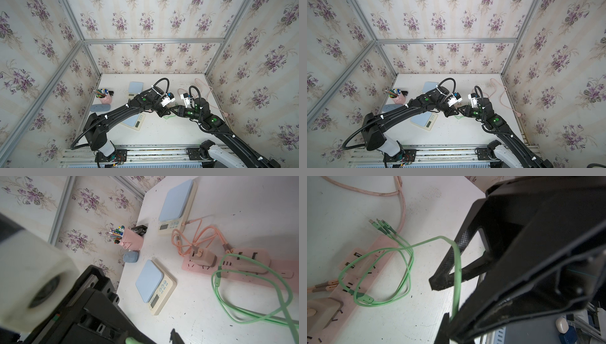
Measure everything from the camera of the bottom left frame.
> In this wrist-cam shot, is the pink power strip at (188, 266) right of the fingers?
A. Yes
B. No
A
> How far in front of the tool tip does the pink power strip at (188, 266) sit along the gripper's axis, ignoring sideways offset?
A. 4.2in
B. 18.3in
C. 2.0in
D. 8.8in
D
